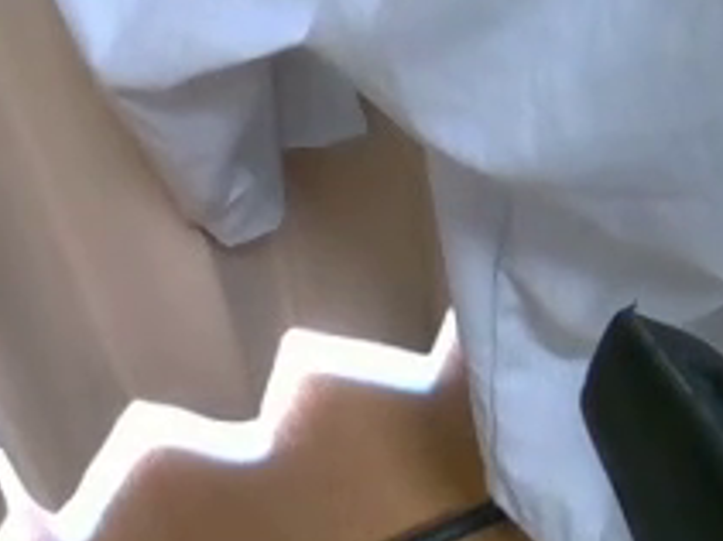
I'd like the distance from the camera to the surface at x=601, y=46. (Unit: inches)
14.5in
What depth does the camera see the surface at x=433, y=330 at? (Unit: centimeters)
98.0cm
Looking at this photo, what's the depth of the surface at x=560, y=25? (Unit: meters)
0.372m
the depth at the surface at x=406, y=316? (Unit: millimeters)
947mm
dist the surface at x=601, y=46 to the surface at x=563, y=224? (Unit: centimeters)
15.1cm
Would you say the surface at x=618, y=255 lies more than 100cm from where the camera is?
No
